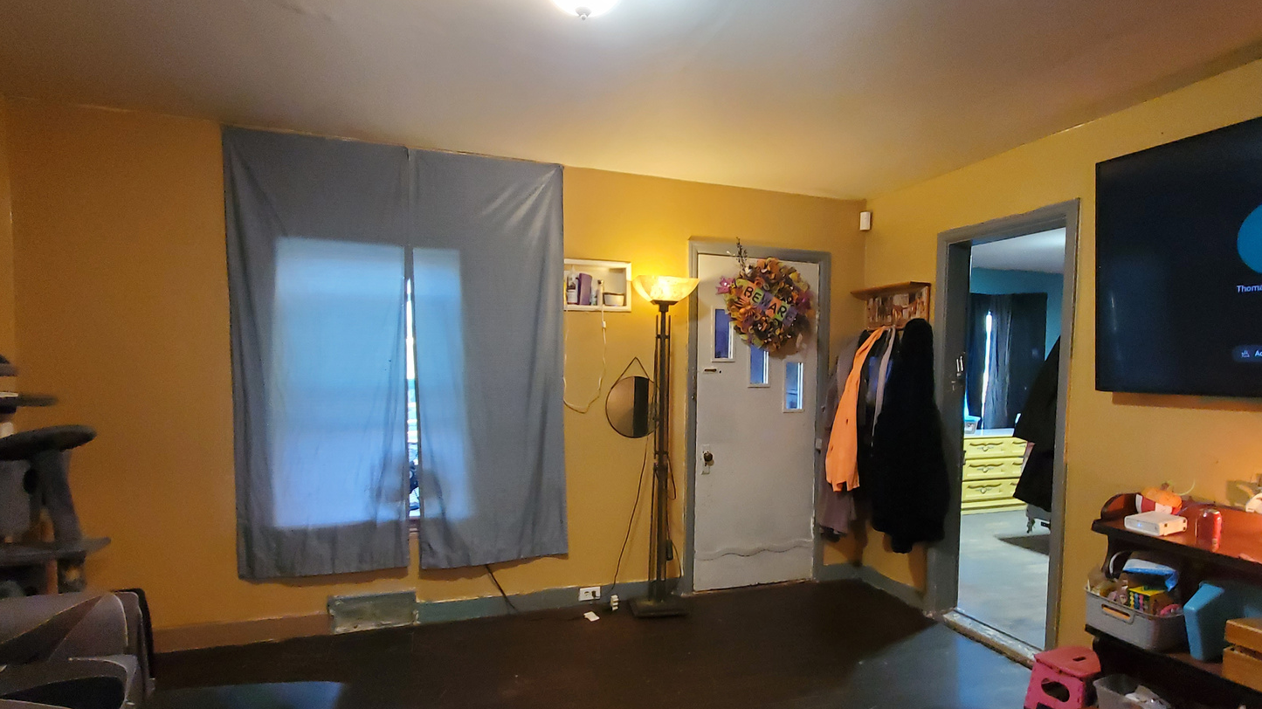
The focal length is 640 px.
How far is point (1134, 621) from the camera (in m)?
2.188
